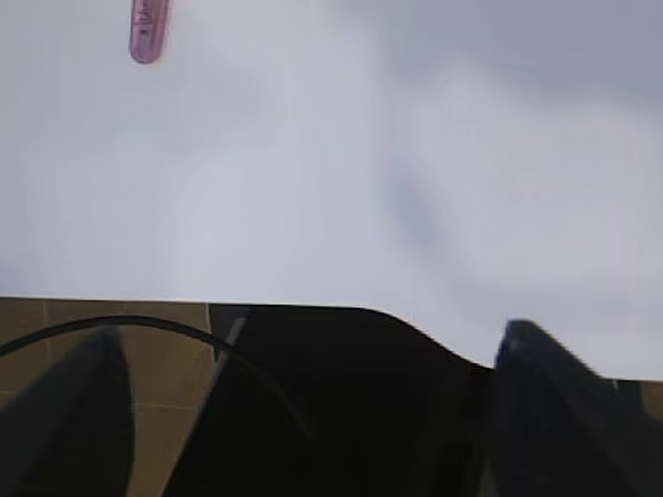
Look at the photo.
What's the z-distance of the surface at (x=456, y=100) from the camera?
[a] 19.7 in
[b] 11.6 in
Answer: b
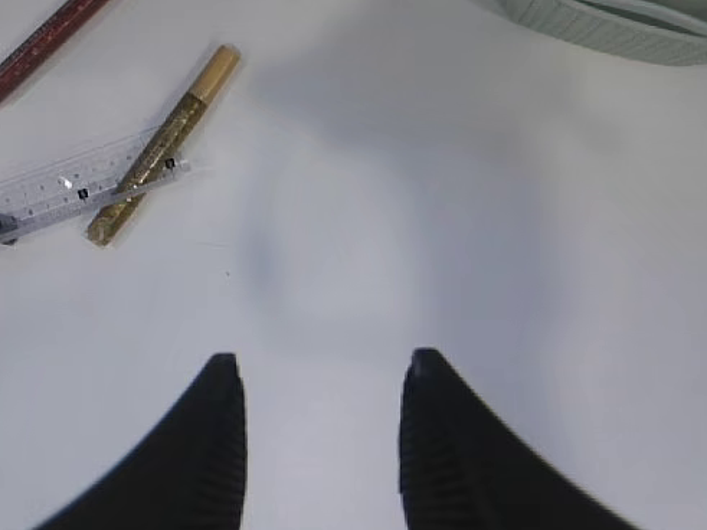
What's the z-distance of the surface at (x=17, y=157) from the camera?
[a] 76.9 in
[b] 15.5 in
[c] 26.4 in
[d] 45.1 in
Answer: b
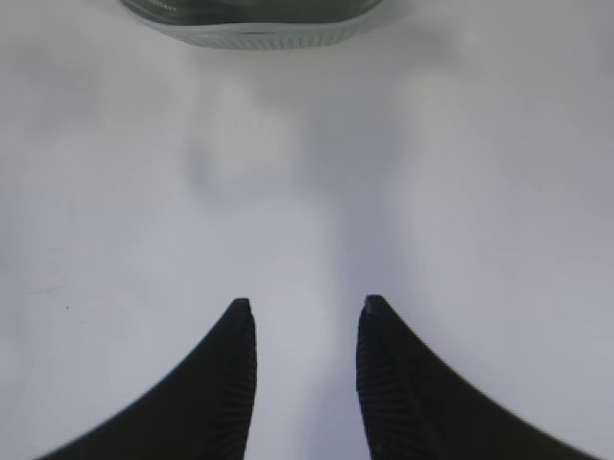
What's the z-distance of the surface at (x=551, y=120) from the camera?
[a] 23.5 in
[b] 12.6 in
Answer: b
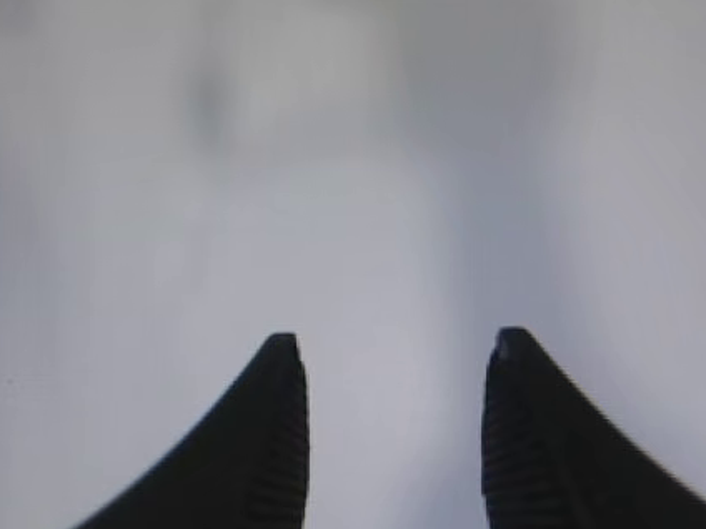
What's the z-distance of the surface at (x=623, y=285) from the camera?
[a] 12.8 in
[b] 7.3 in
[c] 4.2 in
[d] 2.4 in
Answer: a
